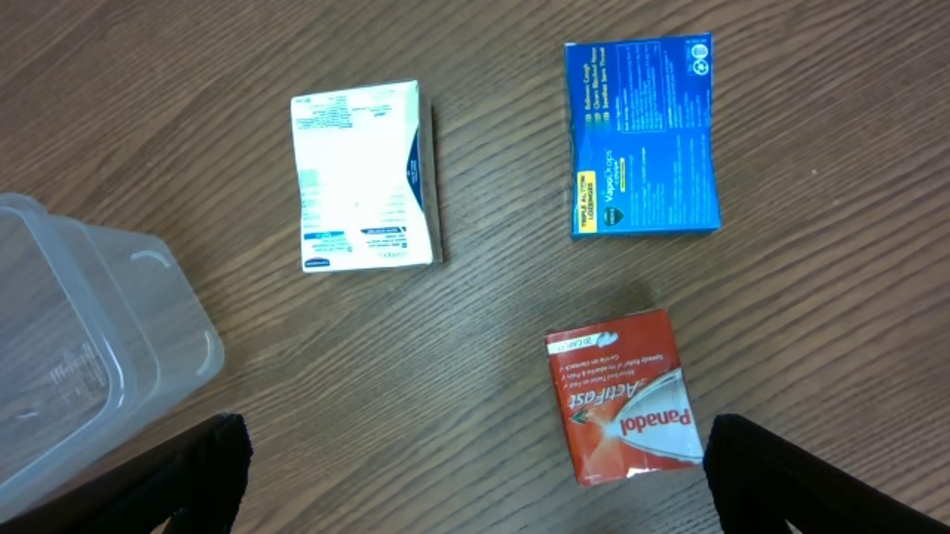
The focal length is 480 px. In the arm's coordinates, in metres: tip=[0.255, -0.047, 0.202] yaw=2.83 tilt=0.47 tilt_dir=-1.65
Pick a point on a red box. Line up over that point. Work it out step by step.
Red box: pixel (631, 432)
Spot straight below the gripper: (509, 327)
Gap right in the picture ≈ 0.070 m
Gap up in the picture ≈ -0.053 m
Picture right, in the arm's axes = (cos(yaw), sin(yaw)) = (cos(2.83), sin(2.83)) = (-0.952, 0.307)
Picture up, in the arm's axes = (-sin(yaw), cos(yaw)) = (-0.307, -0.952)
Move = gap right × picture right + gap up × picture up = 0.070 × (-0.952, 0.307) + (-0.053) × (-0.307, -0.952) = (-0.050, 0.072) m
New position = tip + move = (0.255, -0.047) + (-0.050, 0.072) = (0.205, 0.025) m
Distance to move = √((-0.050)² + 0.072²) = 0.088 m
Lined up before moving (within 0.02 m)? 0.088 ≥ 0.02, so no
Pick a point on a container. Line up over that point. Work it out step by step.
Container: pixel (110, 343)
Spot straight below the gripper: (509, 327)
Gap right in the picture ≈ -0.191 m
Gap up in the picture ≈ -0.002 m
Picture right, in the arm's axes = (cos(yaw), sin(yaw)) = (cos(2.83), sin(2.83)) = (-0.952, 0.307)
Picture up, in the arm's axes = (-sin(yaw), cos(yaw)) = (-0.307, -0.952)
Move = gap right × picture right + gap up × picture up = -0.191 × (-0.952, 0.307) + (-0.002) × (-0.307, -0.952) = (0.182, -0.057) m
New position = tip + move = (0.255, -0.047) + (0.182, -0.057) = (0.437, -0.104) m
Distance to move = √(0.182² + (-0.057)²) = 0.191 m
Lined up before moving (within 0.02 m)? 0.191 ≥ 0.02, so no
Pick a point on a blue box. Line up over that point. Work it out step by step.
Blue box: pixel (639, 80)
Spot straight below the gripper: (509, 327)
Gap right in the picture ≈ 0.074 m
Gap up in the picture ≈ 0.146 m
Picture right, in the arm's axes = (cos(yaw), sin(yaw)) = (cos(2.83), sin(2.83)) = (-0.952, 0.307)
Picture up, in the arm's axes = (-sin(yaw), cos(yaw)) = (-0.307, -0.952)
Move = gap right × picture right + gap up × picture up = 0.074 × (-0.952, 0.307) + 0.146 × (-0.307, -0.952) = (-0.115, -0.116) m
New position = tip + move = (0.255, -0.047) + (-0.115, -0.116) = (0.140, -0.163) m
Distance to move = √((-0.115)² + (-0.116)²) = 0.163 m
Lined up before moving (within 0.02 m)? 0.163 ≥ 0.02, so no
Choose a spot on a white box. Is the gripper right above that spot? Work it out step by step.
White box: pixel (364, 125)
Spot straight below the gripper: (509, 327)
Gap right in the picture ≈ -0.086 m
Gap up in the picture ≈ 0.123 m
Picture right, in the arm's axes = (cos(yaw), sin(yaw)) = (cos(2.83), sin(2.83)) = (-0.952, 0.307)
Picture up, in the arm's axes = (-sin(yaw), cos(yaw)) = (-0.307, -0.952)
Move = gap right × picture right + gap up × picture up = -0.086 × (-0.952, 0.307) + 0.123 × (-0.307, -0.952) = (0.044, -0.143) m
New position = tip + move = (0.255, -0.047) + (0.044, -0.143) = (0.299, -0.190) m
Distance to move = √(0.044² + (-0.143)²) = 0.150 m
Lined up (within 0.02 m)? 0.150 ≥ 0.02, so no
